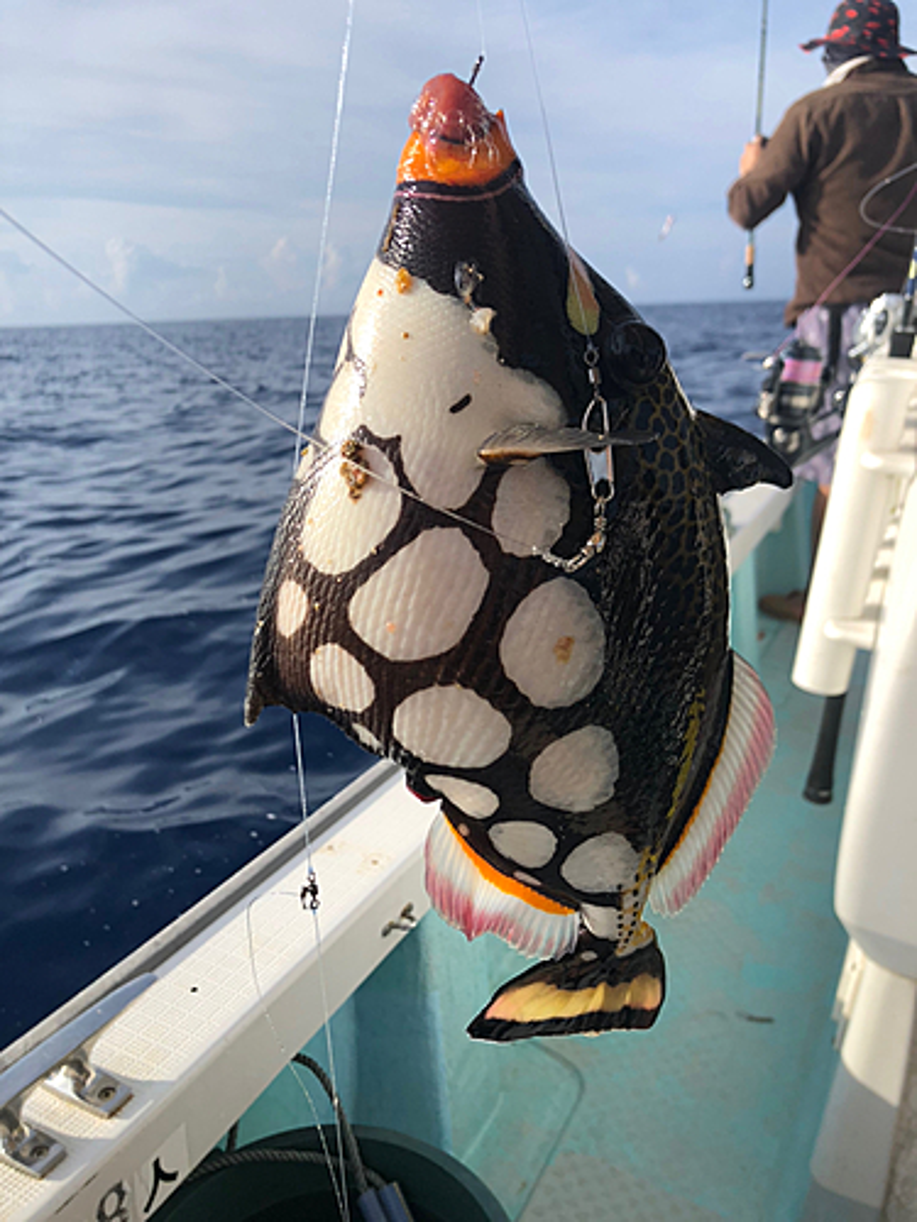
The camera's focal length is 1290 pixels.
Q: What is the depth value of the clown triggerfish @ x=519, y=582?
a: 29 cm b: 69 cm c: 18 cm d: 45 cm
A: d
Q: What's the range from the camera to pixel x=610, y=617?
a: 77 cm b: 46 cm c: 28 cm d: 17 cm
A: b
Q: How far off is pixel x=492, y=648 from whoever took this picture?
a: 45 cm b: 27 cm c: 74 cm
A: a
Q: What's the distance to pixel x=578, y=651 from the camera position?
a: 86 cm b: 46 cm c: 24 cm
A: b
